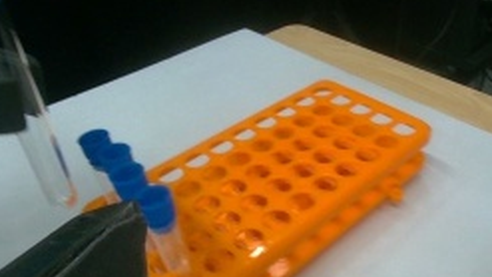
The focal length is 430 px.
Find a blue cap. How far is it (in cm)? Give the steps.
Location: (156, 198)
Edges: (149, 186), (167, 231)
Apparent size = sqrt((167 - 149)**2 + (231 - 186)**2) = 48 px
True size ~ 2.2 cm
Depth = focal length * true size / apparent size = 430 * 2.2 / 48 = 19.7 cm
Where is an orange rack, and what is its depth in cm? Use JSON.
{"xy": [281, 180], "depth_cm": 30.3}
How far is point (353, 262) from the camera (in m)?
0.308
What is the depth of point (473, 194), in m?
0.353
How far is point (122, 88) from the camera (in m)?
0.506
